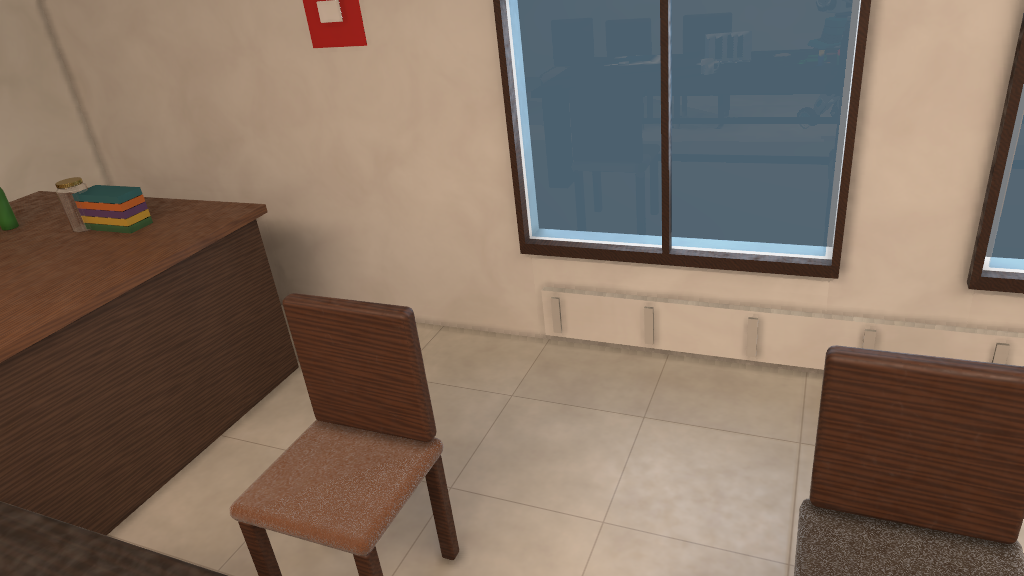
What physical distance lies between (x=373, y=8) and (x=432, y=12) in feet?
0.956

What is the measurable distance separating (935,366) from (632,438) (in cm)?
146.0

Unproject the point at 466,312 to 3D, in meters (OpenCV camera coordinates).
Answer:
(-0.237, 0.128, 3.691)

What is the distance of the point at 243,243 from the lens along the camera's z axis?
3152mm

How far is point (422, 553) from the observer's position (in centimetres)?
241.6

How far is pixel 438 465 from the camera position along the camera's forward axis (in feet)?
7.213

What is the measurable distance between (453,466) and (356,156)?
1.621 m

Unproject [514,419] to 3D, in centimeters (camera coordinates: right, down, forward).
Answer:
(1.1, 56.0, 301.6)

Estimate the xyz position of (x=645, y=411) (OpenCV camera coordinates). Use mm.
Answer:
(560, 518, 2971)

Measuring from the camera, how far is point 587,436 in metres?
2.868

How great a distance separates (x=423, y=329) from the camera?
3.784 m

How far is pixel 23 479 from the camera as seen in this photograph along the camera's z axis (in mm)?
2347

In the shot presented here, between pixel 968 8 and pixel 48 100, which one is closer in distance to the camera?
pixel 968 8

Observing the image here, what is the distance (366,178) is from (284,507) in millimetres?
1947

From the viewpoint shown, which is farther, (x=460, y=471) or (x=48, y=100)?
(x=48, y=100)

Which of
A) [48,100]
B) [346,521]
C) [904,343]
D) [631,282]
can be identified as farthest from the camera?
[48,100]

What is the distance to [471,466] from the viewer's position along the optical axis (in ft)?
9.124

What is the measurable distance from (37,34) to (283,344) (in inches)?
88.40

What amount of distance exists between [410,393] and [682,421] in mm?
1304

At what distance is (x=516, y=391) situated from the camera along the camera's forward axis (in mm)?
3195

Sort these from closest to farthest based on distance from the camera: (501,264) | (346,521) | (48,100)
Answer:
1. (346,521)
2. (501,264)
3. (48,100)

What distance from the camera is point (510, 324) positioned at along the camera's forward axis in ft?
11.859
